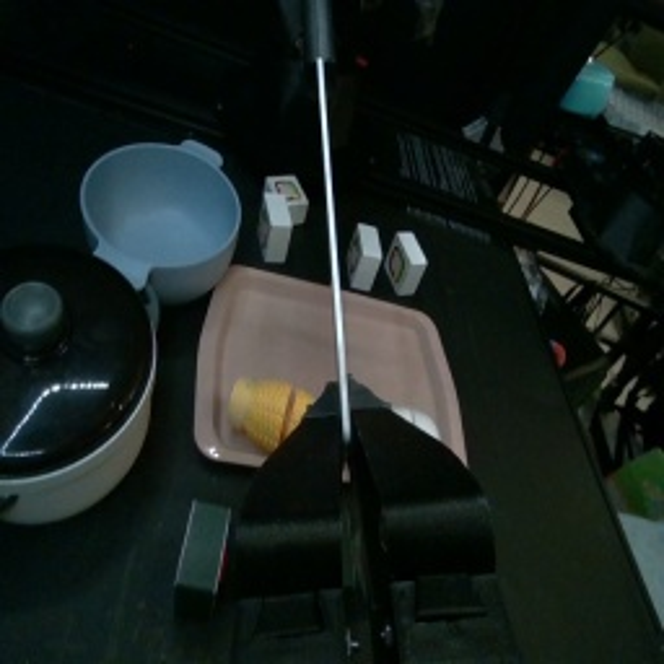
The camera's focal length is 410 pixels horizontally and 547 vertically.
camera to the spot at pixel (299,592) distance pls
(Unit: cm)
6.9
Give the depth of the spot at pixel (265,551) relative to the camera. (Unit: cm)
7.0
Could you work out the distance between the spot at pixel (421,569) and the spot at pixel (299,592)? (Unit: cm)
2.1
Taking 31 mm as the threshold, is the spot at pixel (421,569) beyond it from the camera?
yes
